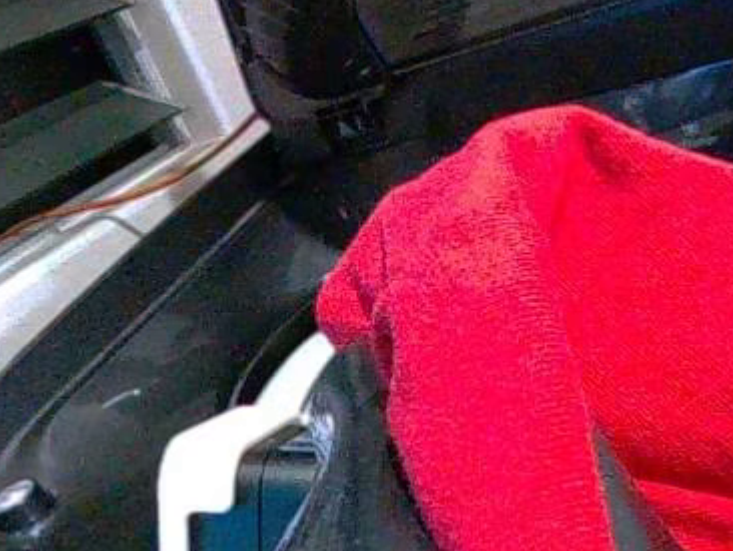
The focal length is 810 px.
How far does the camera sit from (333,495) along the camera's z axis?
0.216ft

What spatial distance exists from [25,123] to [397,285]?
86.7 centimetres

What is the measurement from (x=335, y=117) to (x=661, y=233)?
1.729ft

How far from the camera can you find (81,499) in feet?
1.40

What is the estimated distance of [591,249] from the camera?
0.361 ft

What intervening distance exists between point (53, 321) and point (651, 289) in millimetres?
442

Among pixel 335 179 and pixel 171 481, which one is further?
pixel 335 179

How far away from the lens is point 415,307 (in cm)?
7.5

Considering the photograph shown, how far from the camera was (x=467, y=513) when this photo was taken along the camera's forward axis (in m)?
0.06

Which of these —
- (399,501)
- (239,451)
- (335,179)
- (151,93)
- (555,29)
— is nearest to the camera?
(399,501)

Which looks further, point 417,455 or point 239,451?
point 239,451

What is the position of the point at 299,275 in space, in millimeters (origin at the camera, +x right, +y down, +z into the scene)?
(-52, 1, 637)

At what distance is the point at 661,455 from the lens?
10.4 centimetres

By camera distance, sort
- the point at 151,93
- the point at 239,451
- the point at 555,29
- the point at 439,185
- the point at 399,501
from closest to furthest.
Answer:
the point at 399,501
the point at 439,185
the point at 239,451
the point at 555,29
the point at 151,93

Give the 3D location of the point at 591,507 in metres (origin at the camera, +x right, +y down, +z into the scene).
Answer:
(0.017, 0.017, 0.059)

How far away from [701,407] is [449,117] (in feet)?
1.64

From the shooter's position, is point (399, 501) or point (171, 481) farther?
point (171, 481)

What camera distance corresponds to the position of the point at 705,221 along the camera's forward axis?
0.357 ft

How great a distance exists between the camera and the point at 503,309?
7.1 centimetres

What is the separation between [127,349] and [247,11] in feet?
0.80

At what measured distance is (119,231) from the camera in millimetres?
786

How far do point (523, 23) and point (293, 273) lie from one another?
0.25 m

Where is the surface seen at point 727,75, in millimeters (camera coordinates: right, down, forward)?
(216, -119, 482)
